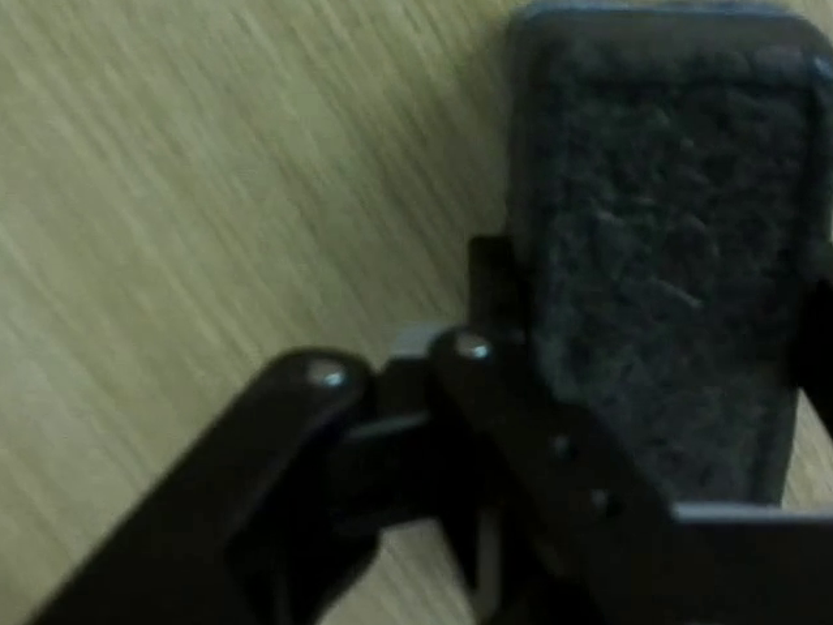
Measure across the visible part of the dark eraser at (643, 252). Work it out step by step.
Actual size ≈ 4.7 cm
Opposite edges: (514, 252), (825, 252)
Size in the image = 825 - 514 = 311 px
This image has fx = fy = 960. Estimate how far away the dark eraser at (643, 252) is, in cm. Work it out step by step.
Depth = focal length · actual size / size in the image = 960 · 4.7 / 311 = 14.5 cm
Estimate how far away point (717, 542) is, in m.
0.091
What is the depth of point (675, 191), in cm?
14.1
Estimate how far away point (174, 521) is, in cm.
9.2
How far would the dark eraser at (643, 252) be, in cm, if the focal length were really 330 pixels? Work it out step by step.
Depth = focal length · actual size / size in the image = 330 · 4.7 / 311 = 5.0 cm
